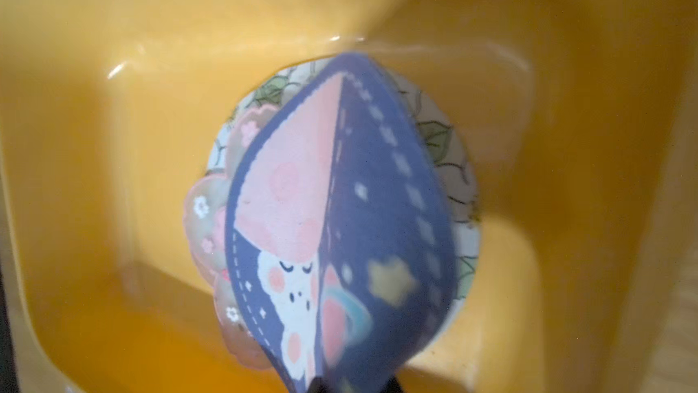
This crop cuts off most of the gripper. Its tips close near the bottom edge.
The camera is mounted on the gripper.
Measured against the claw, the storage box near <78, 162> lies left.
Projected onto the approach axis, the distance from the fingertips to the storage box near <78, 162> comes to 15.8 cm.
